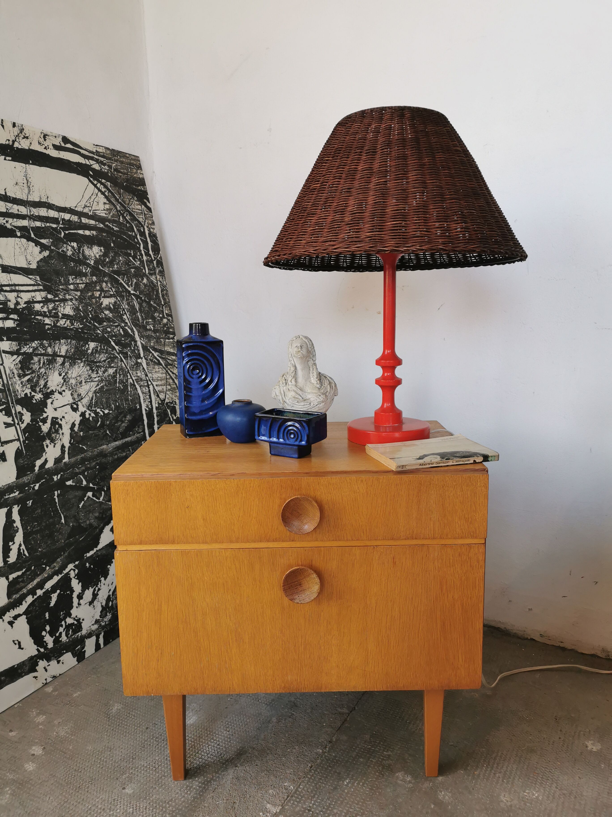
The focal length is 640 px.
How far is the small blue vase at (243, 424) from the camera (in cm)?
112.0
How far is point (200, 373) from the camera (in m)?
1.143
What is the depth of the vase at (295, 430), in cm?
101.8
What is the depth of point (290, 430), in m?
0.991
